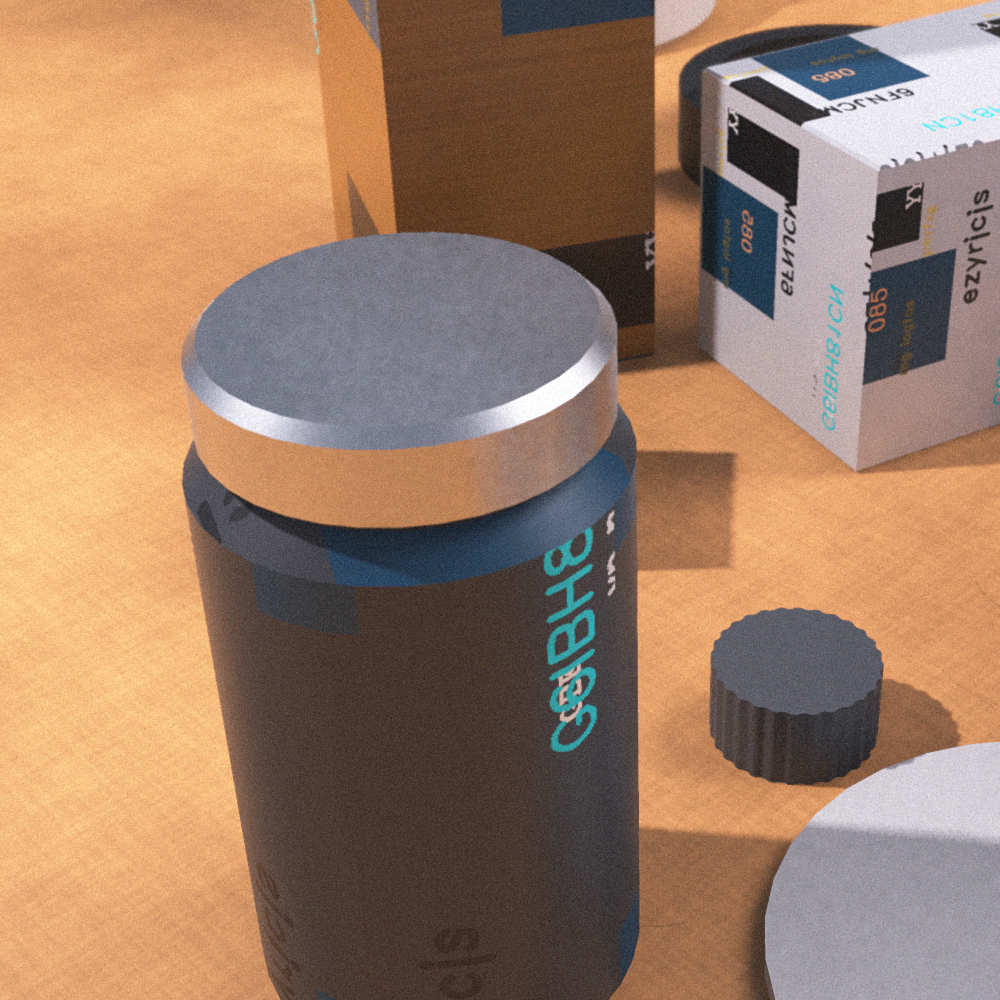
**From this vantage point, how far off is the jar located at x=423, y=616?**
I'd say 0.221 meters.

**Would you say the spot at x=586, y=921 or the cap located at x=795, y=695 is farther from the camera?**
My answer is the cap located at x=795, y=695.

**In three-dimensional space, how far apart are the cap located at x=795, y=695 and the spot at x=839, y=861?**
roughly 0.031 meters

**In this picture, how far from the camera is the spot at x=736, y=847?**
Close to 0.312 meters.

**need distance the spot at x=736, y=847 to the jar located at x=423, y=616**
Somewhere around 0.113 meters.

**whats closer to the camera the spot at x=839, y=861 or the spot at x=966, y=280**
The spot at x=839, y=861 is in front.

